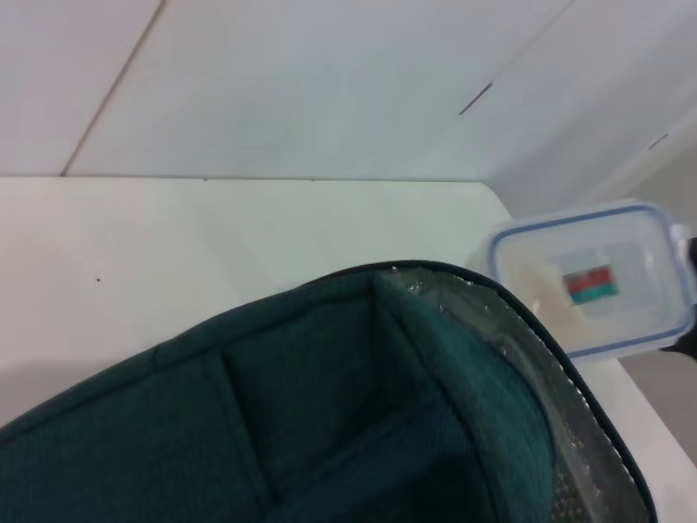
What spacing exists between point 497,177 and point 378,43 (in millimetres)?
468

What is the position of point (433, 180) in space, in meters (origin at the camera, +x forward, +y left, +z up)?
(0.786, -0.109, 0.100)

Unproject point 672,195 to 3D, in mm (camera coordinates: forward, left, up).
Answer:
(1423, -702, 147)

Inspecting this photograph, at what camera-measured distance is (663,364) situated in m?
1.43

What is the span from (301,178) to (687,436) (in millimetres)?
1214

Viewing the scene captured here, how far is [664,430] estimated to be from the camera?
80.0 centimetres

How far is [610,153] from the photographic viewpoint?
1.09 meters

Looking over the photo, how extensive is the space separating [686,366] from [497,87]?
1.02m

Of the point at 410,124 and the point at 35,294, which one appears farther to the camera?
the point at 410,124

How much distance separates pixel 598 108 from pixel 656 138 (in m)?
0.37

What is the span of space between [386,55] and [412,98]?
0.282 feet

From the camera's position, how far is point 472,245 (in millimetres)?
757

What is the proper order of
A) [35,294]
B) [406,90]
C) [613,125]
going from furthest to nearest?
[613,125] → [406,90] → [35,294]

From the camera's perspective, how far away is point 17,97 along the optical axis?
0.35 meters

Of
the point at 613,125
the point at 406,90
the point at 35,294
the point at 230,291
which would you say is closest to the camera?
the point at 35,294

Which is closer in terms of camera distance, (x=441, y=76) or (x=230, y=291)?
(x=230, y=291)

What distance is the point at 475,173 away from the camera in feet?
2.76

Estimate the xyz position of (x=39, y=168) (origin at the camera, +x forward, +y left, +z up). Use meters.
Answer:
(0.403, 0.182, 0.058)

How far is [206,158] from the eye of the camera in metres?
0.49

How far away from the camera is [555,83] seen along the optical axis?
2.324 ft

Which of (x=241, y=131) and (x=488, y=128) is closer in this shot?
(x=241, y=131)

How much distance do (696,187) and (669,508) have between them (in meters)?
0.91

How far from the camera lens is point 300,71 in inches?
17.90
